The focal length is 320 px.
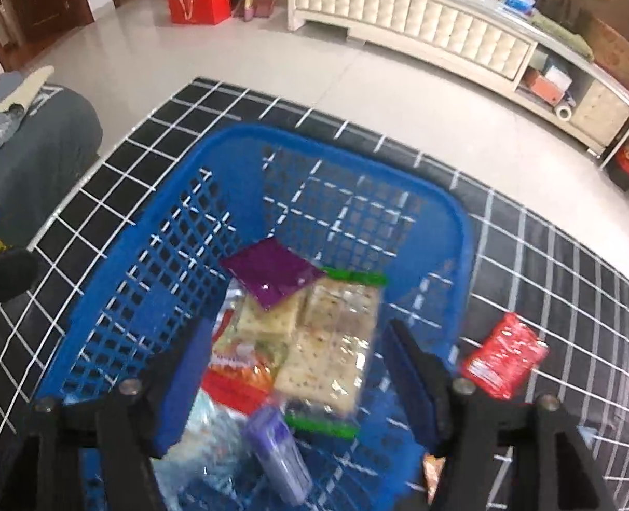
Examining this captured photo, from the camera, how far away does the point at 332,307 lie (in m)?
0.24

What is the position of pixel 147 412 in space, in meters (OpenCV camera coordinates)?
(-0.041, 0.040, 0.066)

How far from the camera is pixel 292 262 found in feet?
0.79

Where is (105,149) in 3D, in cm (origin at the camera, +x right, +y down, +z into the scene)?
(-73.9, -37.0, 90.6)

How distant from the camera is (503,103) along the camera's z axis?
1.13 metres

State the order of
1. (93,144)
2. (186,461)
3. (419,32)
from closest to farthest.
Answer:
(186,461) < (93,144) < (419,32)

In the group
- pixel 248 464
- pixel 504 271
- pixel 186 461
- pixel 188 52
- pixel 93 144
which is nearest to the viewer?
pixel 186 461

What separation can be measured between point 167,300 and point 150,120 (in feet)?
0.97

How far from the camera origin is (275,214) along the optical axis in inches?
11.50

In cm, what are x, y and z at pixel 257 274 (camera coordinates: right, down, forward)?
(-4.2, 1.4, 23.4)

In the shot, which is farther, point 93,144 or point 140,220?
point 93,144

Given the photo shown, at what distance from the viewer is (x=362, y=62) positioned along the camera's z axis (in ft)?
3.81

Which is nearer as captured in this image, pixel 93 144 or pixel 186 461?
pixel 186 461

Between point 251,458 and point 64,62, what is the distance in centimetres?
226.7

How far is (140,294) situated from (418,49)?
56.44 inches

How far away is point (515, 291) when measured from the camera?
28.1 cm

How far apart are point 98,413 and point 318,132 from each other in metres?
0.36

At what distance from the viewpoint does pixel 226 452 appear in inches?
6.56

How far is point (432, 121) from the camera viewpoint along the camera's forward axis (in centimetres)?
101.6

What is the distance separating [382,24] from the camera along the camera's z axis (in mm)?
1090

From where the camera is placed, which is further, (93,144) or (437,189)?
(93,144)

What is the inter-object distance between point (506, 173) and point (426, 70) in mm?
602

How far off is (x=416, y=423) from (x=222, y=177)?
182 mm
